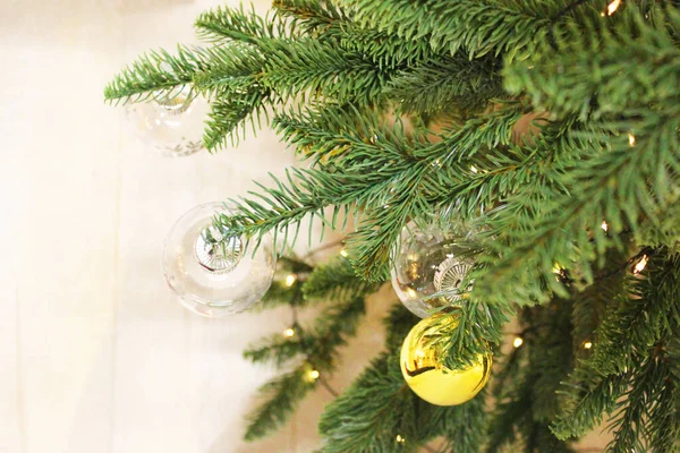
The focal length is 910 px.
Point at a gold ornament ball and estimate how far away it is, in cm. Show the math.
Pixel: (434, 368)
Edges: (409, 332), (469, 400)
Apparent size = sqrt((469 - 409)^2 + (400 - 332)^2) = 91 px
Physical size: about 5.9 cm
Depth = focal length * physical size / apparent size = 910 * 5.9 / 91 = 59.0 cm
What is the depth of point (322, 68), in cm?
54.4
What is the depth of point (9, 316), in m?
0.81
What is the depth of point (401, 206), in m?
0.51
